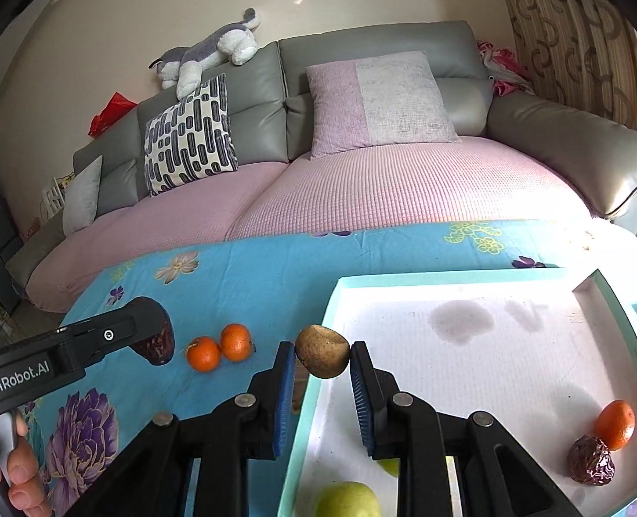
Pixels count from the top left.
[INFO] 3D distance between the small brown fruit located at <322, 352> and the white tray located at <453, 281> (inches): 6.5
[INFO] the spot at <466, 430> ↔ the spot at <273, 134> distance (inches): 39.1
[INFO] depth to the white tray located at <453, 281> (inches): 8.8
